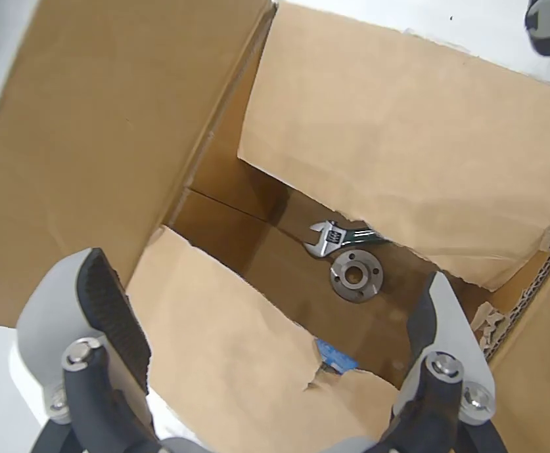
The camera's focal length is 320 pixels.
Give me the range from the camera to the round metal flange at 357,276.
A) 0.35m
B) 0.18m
A) 0.35m
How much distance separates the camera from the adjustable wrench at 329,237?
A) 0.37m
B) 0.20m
A) 0.37m
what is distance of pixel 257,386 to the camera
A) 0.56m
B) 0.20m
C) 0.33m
B) 0.20m
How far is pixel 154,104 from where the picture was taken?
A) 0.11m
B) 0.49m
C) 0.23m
C) 0.23m
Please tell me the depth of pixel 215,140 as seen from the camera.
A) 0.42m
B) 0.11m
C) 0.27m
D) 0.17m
C) 0.27m
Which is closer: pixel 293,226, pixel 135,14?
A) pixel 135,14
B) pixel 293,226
A) pixel 135,14
